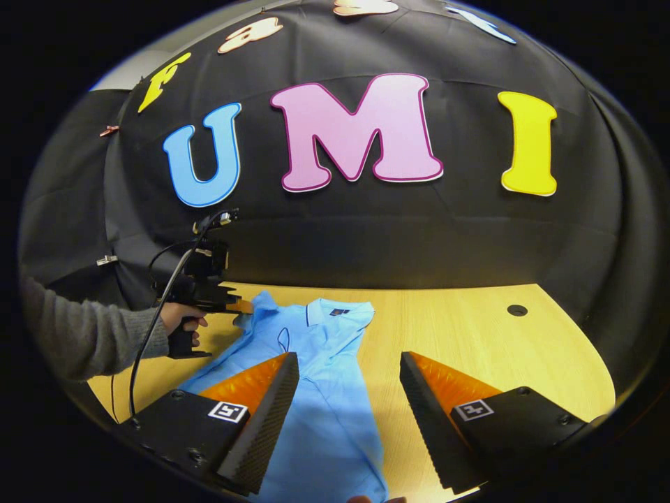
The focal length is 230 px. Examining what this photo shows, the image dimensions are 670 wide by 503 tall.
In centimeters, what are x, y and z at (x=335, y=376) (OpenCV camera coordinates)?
(-0.2, 23.1, 31.5)

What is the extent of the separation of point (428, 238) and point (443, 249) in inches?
2.01

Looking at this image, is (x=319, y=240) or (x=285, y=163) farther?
(x=319, y=240)

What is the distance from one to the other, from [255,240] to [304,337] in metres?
0.339

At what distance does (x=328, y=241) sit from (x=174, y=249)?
2.068ft

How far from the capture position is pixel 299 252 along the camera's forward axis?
0.604m

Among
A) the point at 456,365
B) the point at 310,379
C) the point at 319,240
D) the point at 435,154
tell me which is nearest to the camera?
the point at 456,365

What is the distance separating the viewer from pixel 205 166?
528 millimetres

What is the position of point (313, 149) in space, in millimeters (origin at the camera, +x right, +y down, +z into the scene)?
(-52, -260, 459)

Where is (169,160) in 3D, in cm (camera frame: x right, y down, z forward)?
(-55.2, -34.5, 53.4)

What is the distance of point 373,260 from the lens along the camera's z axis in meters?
0.565

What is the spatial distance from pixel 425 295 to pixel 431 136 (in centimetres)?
43.8

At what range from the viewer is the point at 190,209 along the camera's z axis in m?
0.608

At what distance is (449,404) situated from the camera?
6.9 cm

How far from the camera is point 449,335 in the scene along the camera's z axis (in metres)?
0.358

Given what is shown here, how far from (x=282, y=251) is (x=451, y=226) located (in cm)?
44.6

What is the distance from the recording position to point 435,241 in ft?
1.617

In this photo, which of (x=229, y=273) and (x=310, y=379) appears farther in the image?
(x=229, y=273)

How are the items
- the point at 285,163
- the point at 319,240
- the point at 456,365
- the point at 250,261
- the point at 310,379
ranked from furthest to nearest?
the point at 250,261 > the point at 319,240 > the point at 285,163 > the point at 310,379 > the point at 456,365

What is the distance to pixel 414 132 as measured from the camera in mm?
388

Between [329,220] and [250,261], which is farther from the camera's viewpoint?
[250,261]

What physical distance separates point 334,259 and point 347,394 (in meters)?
0.388

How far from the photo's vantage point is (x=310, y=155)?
46.7 cm
